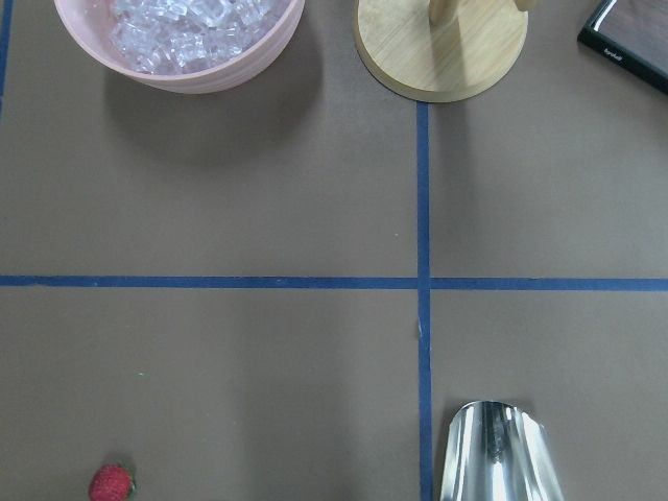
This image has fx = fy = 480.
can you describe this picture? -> it's a view looking down at a grey surface split up by blue lines, with a few objects sitting around the edges.
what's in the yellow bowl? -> the bowl is actually pink, and it's holding clear ice-like cubes.
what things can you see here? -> a bowl of clear cubes, a round wooden base, part of a black-edged object, a shiny metal item and a small red berry with a green top.
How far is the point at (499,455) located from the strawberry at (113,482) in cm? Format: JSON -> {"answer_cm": 30.3}
